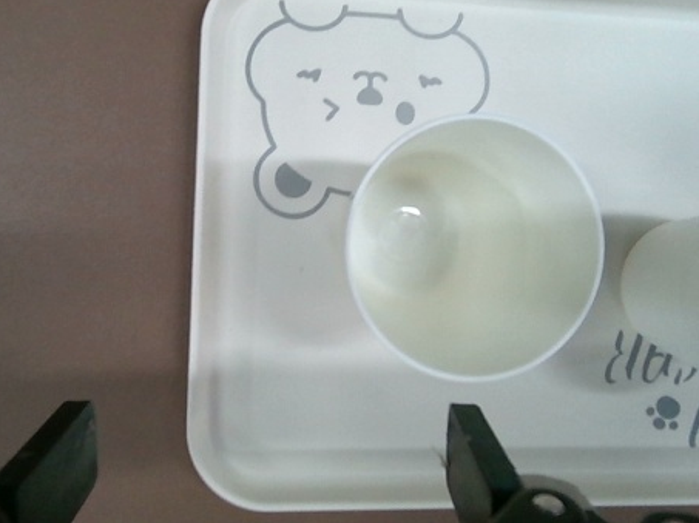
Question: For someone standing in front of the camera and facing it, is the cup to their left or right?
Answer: left

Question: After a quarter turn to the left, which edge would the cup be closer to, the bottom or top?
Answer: top

